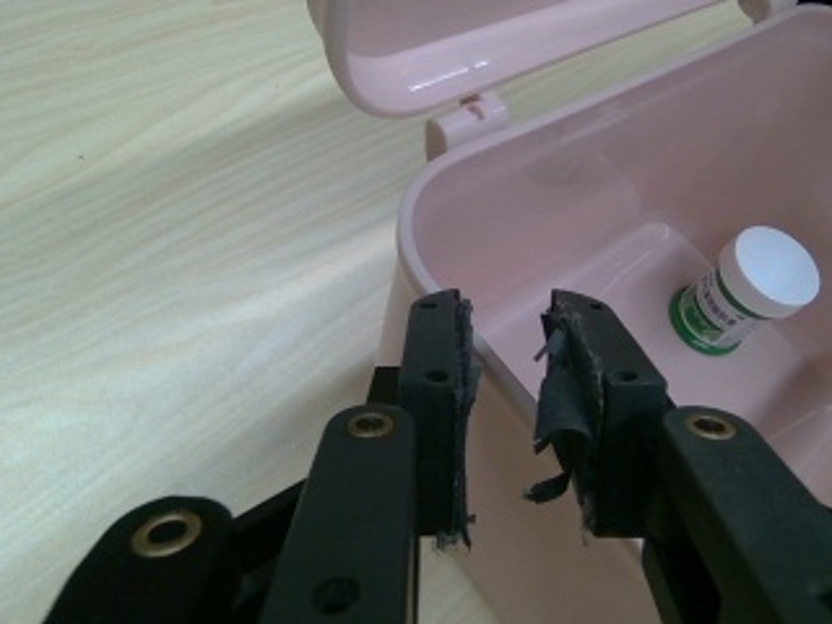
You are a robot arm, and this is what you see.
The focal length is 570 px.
[request] What does the bottle at pixel 763,282 measure across?
A) 6.0 centimeters B) 3.1 centimeters
[reply] B
[request] What's the physical length of the bottle at pixel 763,282?
A) 6.7 centimeters B) 3.0 centimeters C) 10.0 centimeters D) 4.5 centimeters
[reply] A
[request] Compare the depth of the lid at pixel 422,53 and the bottle at pixel 763,282. Which is farther?
A) the lid B) the bottle
[reply] B
